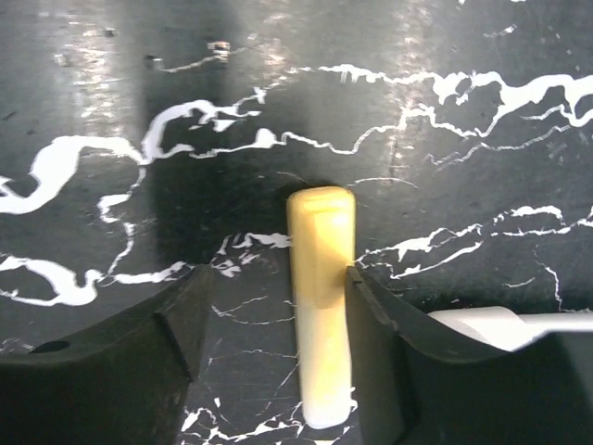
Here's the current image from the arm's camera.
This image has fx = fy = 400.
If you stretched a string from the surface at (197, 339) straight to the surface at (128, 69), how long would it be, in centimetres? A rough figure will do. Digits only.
9
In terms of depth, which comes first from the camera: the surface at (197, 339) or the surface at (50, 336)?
surface at (197, 339)
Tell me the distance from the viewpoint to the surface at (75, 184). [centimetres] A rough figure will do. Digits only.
14
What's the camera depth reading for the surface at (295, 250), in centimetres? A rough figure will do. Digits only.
15
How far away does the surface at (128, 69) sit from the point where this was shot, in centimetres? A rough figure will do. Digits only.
12
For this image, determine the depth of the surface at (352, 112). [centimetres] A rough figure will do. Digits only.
14
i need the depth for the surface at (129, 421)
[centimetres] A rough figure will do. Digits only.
7
